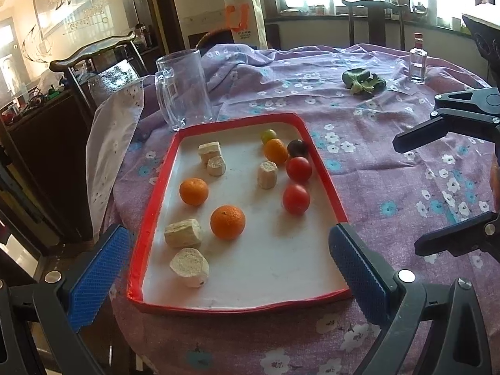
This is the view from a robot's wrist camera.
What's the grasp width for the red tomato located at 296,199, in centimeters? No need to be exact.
I'd say 3 centimeters.
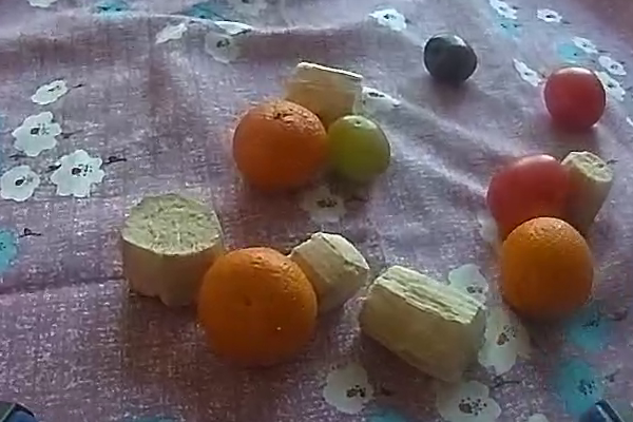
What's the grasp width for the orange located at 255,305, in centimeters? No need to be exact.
I'd say 4 centimeters.
